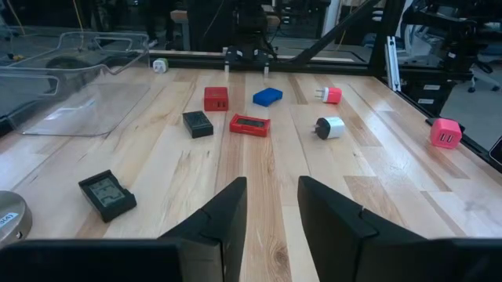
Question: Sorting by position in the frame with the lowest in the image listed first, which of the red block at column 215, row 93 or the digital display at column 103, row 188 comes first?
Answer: the digital display

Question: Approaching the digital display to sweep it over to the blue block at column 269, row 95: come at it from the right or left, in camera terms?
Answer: left

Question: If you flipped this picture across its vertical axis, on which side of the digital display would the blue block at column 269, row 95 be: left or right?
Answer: left

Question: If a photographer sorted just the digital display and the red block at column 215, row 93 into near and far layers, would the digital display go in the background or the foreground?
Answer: the foreground

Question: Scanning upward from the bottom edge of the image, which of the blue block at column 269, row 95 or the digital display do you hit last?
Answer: the blue block

